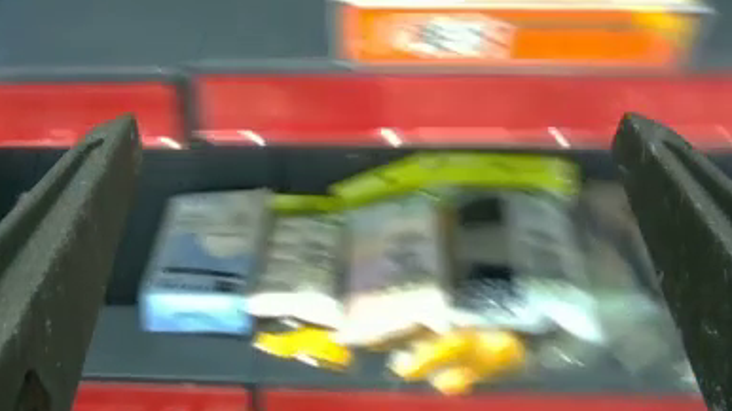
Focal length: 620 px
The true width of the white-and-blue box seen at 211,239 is 12.6 cm.
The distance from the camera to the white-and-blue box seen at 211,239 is 75.6 cm.
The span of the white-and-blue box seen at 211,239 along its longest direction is 17.6 cm.
